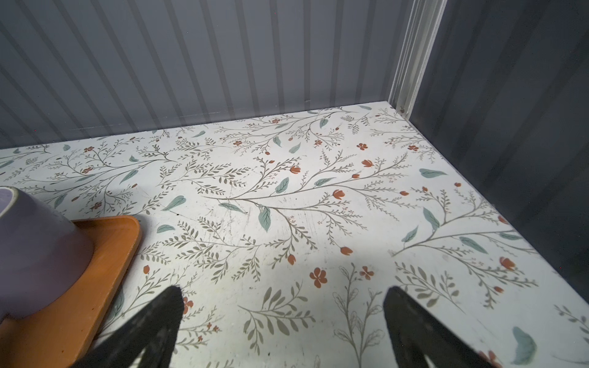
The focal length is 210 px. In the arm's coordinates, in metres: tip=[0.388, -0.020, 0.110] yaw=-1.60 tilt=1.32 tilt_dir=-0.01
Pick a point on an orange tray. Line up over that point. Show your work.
Orange tray: at (48, 339)
Going straight down, the gripper lands at: (291, 353)
Offset right in the image ≈ -0.210 m
Offset up in the image ≈ 0.013 m
Image right, in the arm's axes = (cos(yaw), sin(yaw)) = (cos(-1.60), sin(-1.60)) = (-0.029, -1.000)
Image up, in the arm's axes = (-sin(yaw), cos(yaw)) = (1.000, -0.029)
Move = offset right × image right + offset up × image up = -0.210 × (-0.029, -1.000) + 0.013 × (1.000, -0.029) = (0.019, 0.210) m
New position = tip + move = (0.388, -0.020) + (0.019, 0.210) = (0.407, 0.190) m
Length of the move = √(0.019² + 0.210²) = 0.211 m
Already lined up (within 0.02 m)? 0.211 ≥ 0.02, so no
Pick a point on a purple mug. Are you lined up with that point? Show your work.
Purple mug: at (46, 251)
Going straight down, the gripper lands at: (291, 353)
Offset right in the image ≈ -0.222 m
Offset up in the image ≈ 0.067 m
Image right, in the arm's axes = (cos(yaw), sin(yaw)) = (cos(-1.60), sin(-1.60)) = (-0.029, -1.000)
Image up, in the arm's axes = (-sin(yaw), cos(yaw)) = (1.000, -0.029)
Move = offset right × image right + offset up × image up = -0.222 × (-0.029, -1.000) + 0.067 × (1.000, -0.029) = (0.073, 0.220) m
New position = tip + move = (0.388, -0.020) + (0.073, 0.220) = (0.461, 0.200) m
Length of the move = √(0.073² + 0.220²) = 0.232 m
Lined up (within 0.02 m)? 0.232 ≥ 0.02, so no
